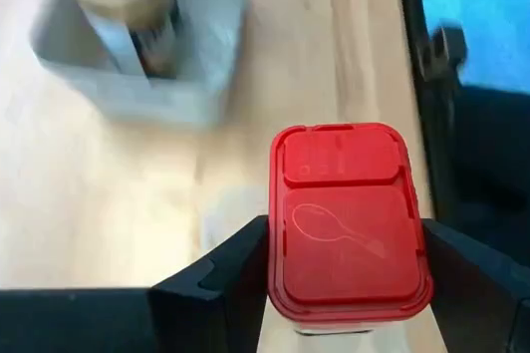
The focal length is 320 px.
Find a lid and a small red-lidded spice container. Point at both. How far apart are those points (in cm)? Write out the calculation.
Lid: at (283, 292), depth ≈ 9.0 cm
Small red-lidded spice container: at (349, 228), depth ≈ 9.7 cm
Offset across the image ≈ 2.5 cm
Depth offset = 9.7 − 9.0 = 0.7 cm
Distance = √(offset across the image² + depth offset²) = √(2.5² + 0.7²) = 2.6 cm
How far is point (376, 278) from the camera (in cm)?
9.0
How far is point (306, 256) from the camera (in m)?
0.09
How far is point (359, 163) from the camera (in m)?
0.10
